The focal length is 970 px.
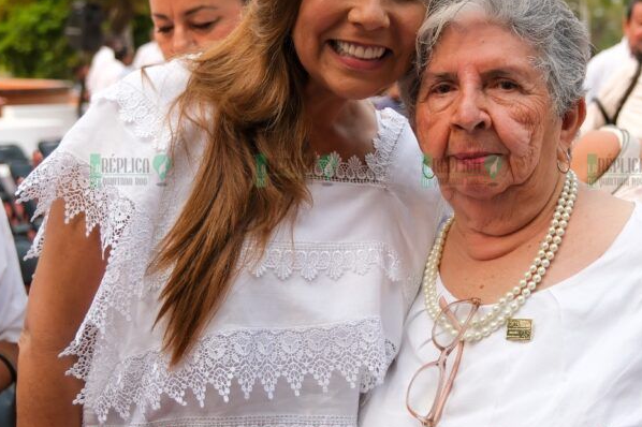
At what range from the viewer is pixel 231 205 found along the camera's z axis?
1.87 metres

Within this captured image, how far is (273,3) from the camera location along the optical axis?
1952 mm

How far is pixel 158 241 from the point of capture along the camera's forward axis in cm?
188

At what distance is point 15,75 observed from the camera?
42.5 meters

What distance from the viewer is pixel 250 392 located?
74.0 inches

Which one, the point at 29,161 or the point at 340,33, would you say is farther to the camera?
the point at 29,161

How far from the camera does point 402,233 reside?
2116 millimetres

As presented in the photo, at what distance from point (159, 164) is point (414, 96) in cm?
55

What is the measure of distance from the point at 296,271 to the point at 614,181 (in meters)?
1.39

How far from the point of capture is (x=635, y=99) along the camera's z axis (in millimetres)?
4334

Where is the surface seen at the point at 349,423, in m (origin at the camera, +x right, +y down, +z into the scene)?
(0.06, 0.41, 1.94)

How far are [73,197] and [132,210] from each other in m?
0.11

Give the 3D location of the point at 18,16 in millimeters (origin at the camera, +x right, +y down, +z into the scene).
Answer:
(-12577, -8231, 40912)

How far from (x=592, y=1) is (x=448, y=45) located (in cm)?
3975

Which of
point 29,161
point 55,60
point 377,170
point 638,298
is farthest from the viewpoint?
point 55,60

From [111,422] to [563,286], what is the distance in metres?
0.92

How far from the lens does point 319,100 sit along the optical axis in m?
2.07

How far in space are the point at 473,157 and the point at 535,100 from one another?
0.16 meters

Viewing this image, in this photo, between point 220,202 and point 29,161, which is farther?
point 29,161

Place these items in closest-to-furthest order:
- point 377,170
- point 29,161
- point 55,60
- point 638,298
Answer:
point 638,298
point 377,170
point 29,161
point 55,60

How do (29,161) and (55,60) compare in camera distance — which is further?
(55,60)

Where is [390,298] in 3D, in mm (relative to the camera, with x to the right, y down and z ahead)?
(145, 178, 2024)

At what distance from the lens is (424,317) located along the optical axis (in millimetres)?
2041
